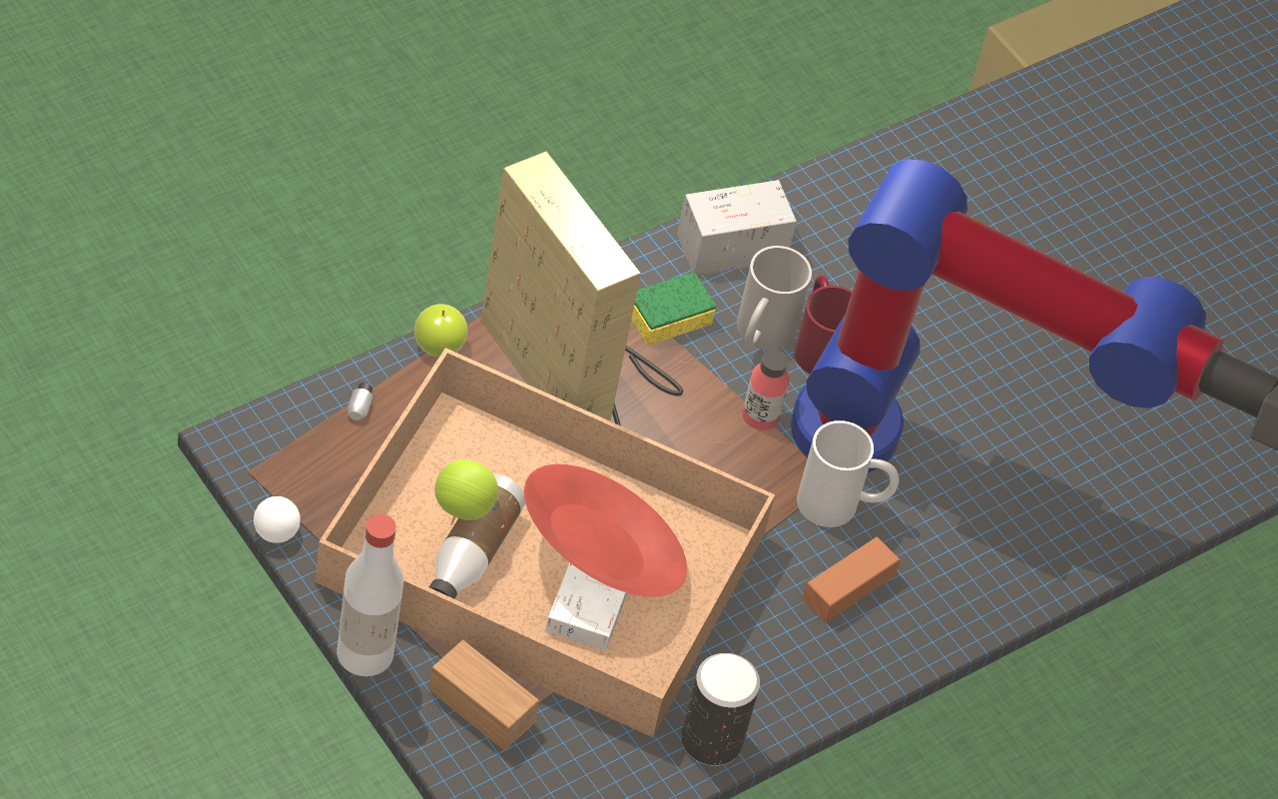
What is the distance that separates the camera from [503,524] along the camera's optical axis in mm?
3881

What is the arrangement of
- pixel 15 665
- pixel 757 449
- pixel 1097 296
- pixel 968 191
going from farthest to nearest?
pixel 15 665, pixel 968 191, pixel 757 449, pixel 1097 296

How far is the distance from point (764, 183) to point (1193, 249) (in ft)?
1.760

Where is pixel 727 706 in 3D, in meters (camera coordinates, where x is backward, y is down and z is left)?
(-3.692, 0.314, -0.090)

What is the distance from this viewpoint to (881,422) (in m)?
4.046

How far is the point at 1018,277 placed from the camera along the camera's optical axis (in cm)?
375.5

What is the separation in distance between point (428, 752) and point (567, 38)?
2125mm

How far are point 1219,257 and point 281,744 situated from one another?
1417 millimetres

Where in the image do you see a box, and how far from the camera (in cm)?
(558, 288), 389.1 cm

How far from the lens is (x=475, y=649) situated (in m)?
3.820

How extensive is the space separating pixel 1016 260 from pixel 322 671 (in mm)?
1487

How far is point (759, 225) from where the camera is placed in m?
4.154

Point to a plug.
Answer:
[360, 401]

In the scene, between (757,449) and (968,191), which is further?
(968,191)

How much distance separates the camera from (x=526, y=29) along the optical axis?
222.74 inches

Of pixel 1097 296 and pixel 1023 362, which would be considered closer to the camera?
pixel 1097 296

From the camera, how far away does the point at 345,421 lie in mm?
3994

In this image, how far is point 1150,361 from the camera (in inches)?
147.11

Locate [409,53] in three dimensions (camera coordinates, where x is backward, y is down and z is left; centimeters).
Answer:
(-559.5, -53.6, 35.5)
